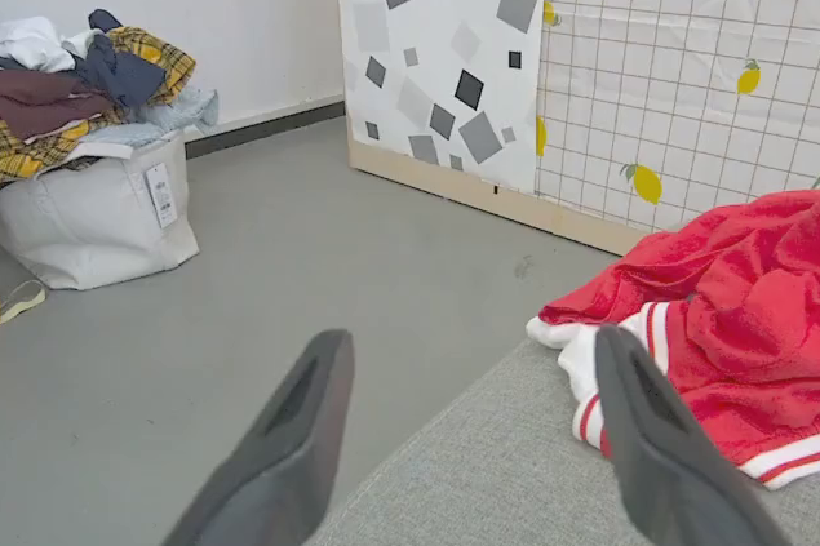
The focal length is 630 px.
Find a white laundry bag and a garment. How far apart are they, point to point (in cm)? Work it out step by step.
White laundry bag: at (78, 196), depth ~ 109.4 cm
Garment: at (785, 315), depth ~ 28.3 cm
Gap across the image ~ 81.4 cm
Depth gap = 109.4 - 28.3 = 81.1 cm
Distance = sqrt(gap across the image**2 + depth gap**2) = sqrt(81.4**2 + 81.1**2) = 114.9 cm
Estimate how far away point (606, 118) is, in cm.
113.5
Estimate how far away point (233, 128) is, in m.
1.831
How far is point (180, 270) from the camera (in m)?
1.286
